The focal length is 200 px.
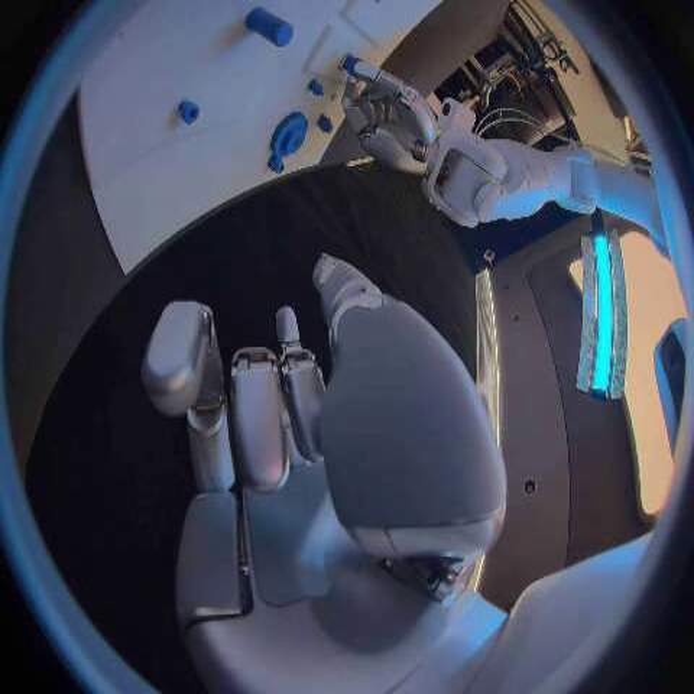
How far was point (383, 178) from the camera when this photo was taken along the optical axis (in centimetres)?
133.3

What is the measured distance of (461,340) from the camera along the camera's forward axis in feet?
4.72

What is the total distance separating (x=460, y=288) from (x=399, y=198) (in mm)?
929

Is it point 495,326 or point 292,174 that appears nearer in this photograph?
point 292,174

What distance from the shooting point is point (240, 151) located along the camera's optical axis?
0.544 feet

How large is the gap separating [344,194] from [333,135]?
701 mm

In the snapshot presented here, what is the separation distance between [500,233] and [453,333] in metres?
1.71

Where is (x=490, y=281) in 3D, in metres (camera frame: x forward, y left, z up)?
(1.967, -1.867, 0.655)

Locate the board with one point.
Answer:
(174, 174)

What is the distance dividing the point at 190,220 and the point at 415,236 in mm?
1514

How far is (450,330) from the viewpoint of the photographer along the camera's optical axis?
4.379 ft

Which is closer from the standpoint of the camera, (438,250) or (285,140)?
(285,140)

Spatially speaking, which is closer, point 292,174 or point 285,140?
point 285,140

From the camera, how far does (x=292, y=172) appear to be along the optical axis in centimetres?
30.2

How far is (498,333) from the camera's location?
1527 mm

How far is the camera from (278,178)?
0.917 feet

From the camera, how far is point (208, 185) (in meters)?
0.17

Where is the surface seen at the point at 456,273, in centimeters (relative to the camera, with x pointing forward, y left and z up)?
(171.9, -115.5, 58.7)
